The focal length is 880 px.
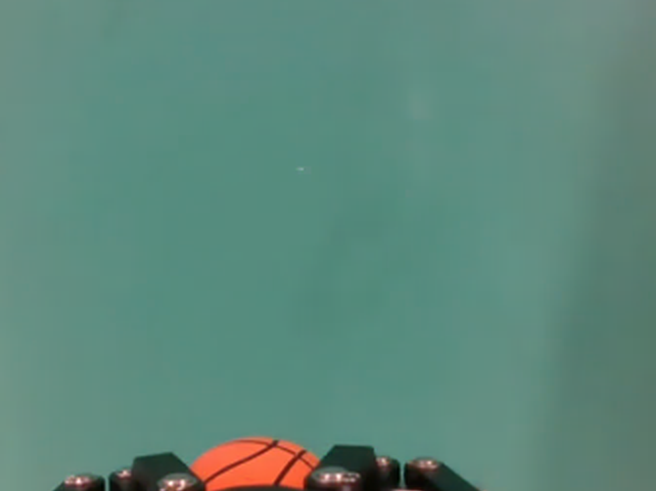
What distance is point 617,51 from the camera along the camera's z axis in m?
0.449

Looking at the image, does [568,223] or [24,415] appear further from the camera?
[568,223]

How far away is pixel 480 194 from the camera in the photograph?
44.6cm

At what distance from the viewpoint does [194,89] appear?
0.420 metres

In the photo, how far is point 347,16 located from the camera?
0.428 m

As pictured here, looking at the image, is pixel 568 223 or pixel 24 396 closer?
pixel 24 396

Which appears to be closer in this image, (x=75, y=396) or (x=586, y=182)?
(x=75, y=396)

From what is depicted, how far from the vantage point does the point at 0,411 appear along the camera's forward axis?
420 mm

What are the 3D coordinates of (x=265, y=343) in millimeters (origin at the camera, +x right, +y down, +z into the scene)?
(-31, 48, 437)

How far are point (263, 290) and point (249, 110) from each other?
0.088m

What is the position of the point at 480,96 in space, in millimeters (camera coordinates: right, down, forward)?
(75, -73, 441)

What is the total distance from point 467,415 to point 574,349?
0.064 meters

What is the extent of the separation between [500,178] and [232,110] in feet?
0.451

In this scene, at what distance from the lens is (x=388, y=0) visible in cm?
43.0

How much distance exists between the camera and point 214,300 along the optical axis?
43.1 cm

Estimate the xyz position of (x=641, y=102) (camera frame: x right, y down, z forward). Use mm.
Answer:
(155, -71, 453)

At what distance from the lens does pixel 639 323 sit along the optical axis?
0.464 meters

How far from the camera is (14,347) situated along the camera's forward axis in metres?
0.419

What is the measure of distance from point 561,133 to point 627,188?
44 mm

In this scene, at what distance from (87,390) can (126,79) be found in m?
0.152

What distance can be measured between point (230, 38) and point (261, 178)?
2.72 inches
